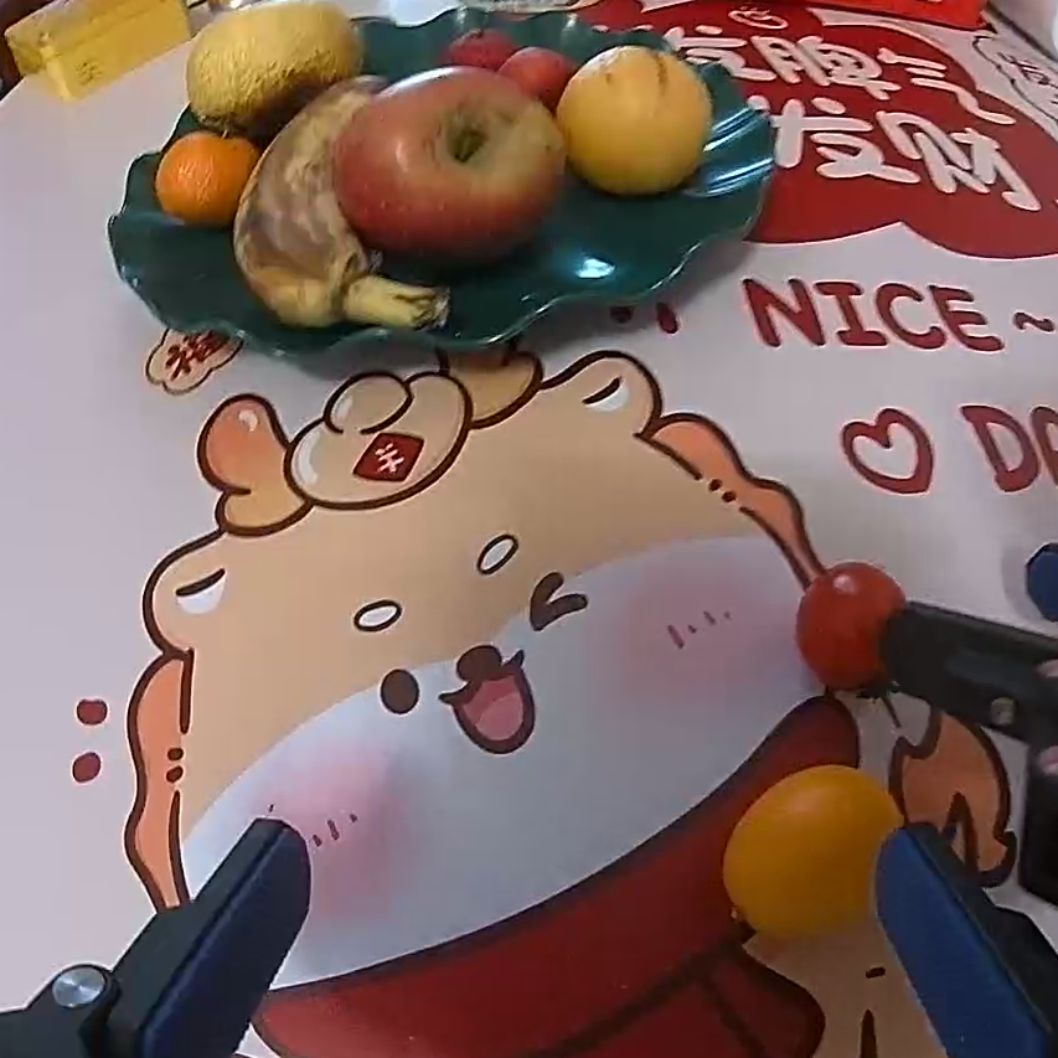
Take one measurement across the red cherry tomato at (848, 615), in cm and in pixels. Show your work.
Real span ~ 2.9 cm
Edges: (829, 688), (863, 564)
Span in the image = sqrt((863 - 829)**2 + (688 - 564)**2) = 129 px
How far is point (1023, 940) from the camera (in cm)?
7.7
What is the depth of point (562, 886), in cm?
15.2
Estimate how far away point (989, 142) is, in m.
0.294
